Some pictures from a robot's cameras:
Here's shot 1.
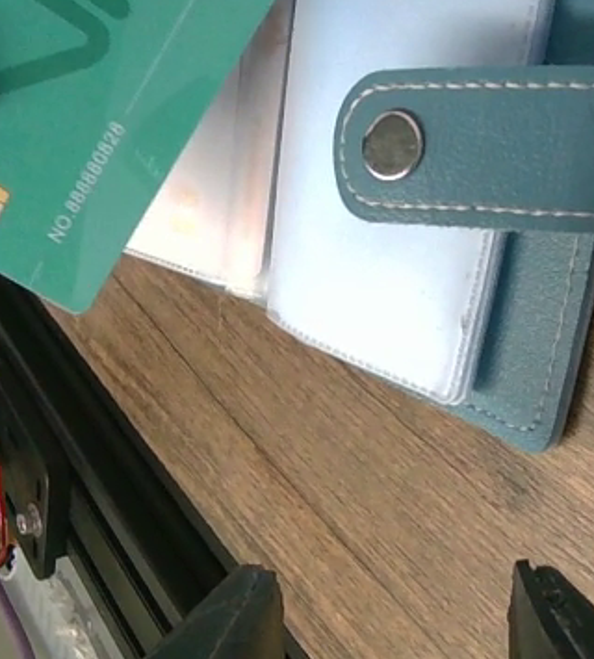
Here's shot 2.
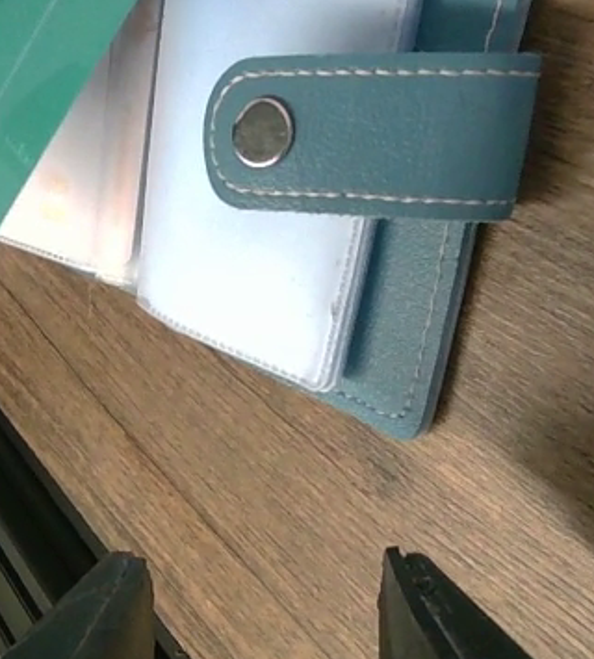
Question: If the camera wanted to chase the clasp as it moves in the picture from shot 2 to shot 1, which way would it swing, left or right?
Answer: right

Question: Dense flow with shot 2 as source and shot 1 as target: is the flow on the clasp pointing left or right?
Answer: right

